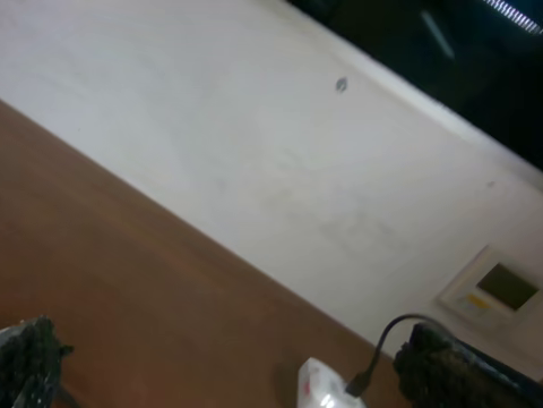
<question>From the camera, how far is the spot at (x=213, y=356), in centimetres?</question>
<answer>41.6</answer>
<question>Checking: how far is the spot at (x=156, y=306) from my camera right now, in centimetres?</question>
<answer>42.6</answer>
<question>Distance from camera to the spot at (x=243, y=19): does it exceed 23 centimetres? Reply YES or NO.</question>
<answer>YES</answer>
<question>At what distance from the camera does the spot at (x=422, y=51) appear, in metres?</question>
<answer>0.568</answer>
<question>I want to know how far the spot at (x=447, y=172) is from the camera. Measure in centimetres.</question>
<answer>60.3</answer>
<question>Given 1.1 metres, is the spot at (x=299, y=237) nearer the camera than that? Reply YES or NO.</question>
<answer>YES</answer>
